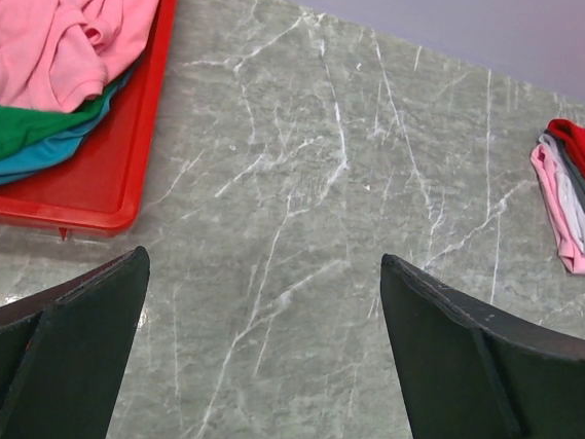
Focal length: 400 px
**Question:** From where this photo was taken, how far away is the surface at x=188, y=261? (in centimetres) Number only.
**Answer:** 39.6

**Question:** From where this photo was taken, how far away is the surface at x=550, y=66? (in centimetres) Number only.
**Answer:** 72.2

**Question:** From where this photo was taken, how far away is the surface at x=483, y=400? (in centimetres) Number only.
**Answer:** 7.5

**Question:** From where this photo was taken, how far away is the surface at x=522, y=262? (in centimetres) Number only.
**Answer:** 57.2

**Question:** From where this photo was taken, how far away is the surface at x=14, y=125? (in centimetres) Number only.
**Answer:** 33.7

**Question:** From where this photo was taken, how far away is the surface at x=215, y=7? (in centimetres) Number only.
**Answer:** 53.0

